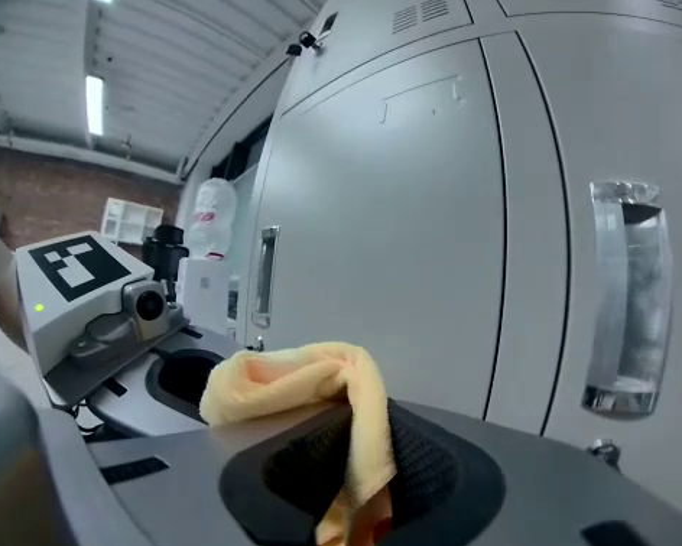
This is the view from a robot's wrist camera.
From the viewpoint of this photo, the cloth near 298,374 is 98 mm away.
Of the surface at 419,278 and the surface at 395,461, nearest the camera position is the surface at 395,461.
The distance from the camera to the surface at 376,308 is 139 mm.
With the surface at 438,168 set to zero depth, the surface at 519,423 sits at -49 mm.
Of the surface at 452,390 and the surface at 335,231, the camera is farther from the surface at 335,231.
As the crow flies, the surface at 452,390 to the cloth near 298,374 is 82 mm.
